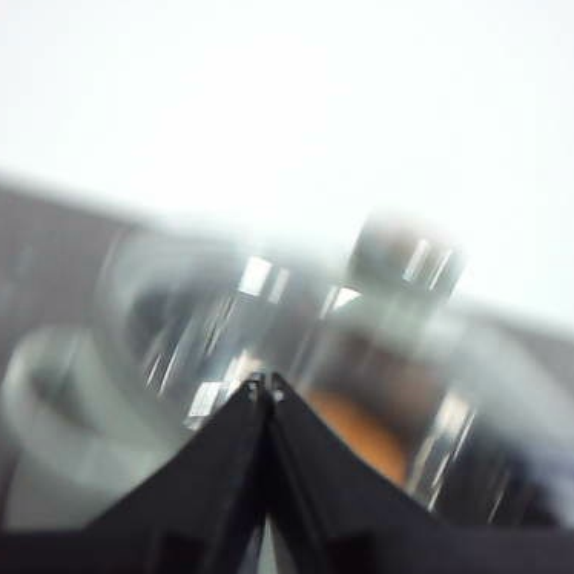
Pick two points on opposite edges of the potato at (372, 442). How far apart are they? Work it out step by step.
True span ≈ 5.8 cm
Opposite edges: (317, 392), (406, 473)
Span in pixels = √((406 − 317)² + (473 − 392)²) = 120 px
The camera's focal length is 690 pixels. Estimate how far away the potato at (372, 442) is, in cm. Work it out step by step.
Depth = focal length × true span ÷ span in pixels = 690 × 5.8 ÷ 120 = 33.4 cm
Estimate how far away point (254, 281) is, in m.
0.38
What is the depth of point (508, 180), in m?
0.98
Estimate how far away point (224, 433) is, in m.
0.10
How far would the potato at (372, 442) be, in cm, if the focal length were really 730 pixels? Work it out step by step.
Depth = focal length × true span ÷ span in pixels = 730 × 5.8 ÷ 120 = 35.3 cm
